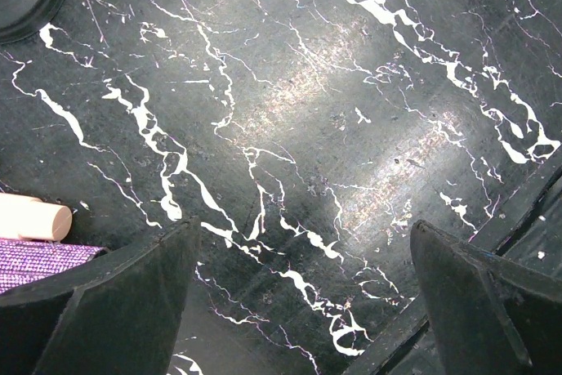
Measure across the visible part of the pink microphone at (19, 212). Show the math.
True size ≈ 2.9 cm
Edges: (17, 239), (21, 195)
Size in the image = √((21 - 17)² + (239 - 195)²) = 44 px
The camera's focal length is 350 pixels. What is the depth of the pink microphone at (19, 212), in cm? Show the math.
Depth = focal length × true size / size in the image = 350 × 2.9 / 44 = 23.1 cm
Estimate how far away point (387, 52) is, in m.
0.275
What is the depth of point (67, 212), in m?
0.250
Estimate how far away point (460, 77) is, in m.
0.279
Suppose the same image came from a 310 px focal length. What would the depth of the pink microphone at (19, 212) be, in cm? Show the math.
Depth = focal length × true size / size in the image = 310 × 2.9 / 44 = 20.4 cm
